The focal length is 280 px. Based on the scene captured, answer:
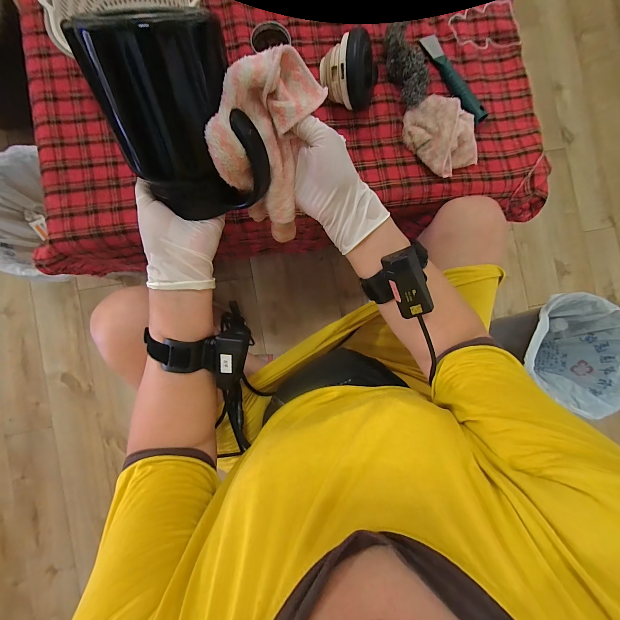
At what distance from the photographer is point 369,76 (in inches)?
16.18

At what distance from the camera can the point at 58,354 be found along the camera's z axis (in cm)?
81.5

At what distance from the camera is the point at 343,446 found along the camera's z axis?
0.845 ft

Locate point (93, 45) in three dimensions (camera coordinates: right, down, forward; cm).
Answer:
(-15.9, -19.4, 20.8)

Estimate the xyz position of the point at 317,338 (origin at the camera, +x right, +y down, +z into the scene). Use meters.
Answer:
(0.012, 0.047, 0.472)

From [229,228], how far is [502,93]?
50.5 cm

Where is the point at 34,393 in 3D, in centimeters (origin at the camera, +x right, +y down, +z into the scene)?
(-77.0, 23.4, 79.5)

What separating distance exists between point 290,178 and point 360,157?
0.686 feet

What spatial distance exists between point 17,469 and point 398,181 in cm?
121.3

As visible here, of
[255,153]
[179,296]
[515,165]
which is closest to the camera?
[255,153]

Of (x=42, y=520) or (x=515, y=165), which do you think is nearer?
(x=515, y=165)

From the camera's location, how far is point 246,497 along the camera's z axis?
9.12 inches

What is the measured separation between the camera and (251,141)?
0.256 metres

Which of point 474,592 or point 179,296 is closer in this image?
point 474,592

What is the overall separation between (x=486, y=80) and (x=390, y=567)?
0.667 m

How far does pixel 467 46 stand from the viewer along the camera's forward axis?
47.1cm

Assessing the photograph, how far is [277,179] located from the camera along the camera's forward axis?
0.960ft

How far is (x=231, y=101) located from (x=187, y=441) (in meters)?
0.343

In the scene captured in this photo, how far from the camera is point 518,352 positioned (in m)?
0.667

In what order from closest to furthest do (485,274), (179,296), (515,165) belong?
1. (179,296)
2. (485,274)
3. (515,165)

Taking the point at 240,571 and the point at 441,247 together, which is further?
the point at 441,247

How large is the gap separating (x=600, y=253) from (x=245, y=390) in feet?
4.069

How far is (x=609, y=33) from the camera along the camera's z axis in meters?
0.975
